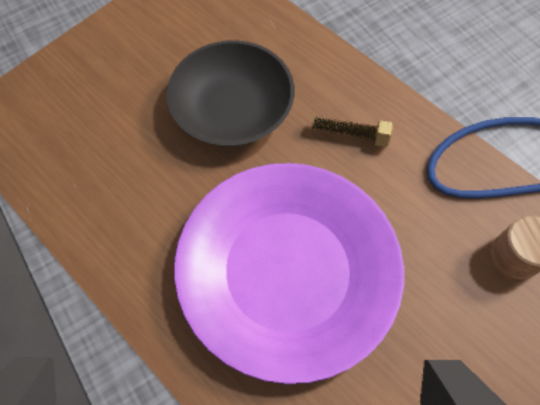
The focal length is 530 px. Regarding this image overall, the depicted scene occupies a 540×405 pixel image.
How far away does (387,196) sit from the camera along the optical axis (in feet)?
1.299

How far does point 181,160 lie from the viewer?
0.407 meters

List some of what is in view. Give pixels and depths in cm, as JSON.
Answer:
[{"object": "bolt", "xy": [357, 130], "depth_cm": 40.6}, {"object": "cylinder", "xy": [526, 247], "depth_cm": 34.7}, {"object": "plate", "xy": [289, 273], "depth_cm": 36.6}, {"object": "bowl", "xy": [230, 92], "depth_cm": 42.9}]

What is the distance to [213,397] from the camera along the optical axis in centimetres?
33.6

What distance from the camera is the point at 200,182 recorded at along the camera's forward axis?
399 mm

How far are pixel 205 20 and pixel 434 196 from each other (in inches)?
9.76

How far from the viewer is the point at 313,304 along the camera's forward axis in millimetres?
358

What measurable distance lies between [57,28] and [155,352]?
30.1 centimetres

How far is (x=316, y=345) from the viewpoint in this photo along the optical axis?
34.0 cm

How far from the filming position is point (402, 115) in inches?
16.78

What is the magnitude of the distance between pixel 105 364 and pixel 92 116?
0.646 ft

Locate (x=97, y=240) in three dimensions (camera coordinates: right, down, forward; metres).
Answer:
(-0.125, 0.028, 0.379)

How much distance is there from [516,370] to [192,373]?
0.207 metres

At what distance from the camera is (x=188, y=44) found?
0.455m

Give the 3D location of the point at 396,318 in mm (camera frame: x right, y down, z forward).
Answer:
(84, 77, 359)
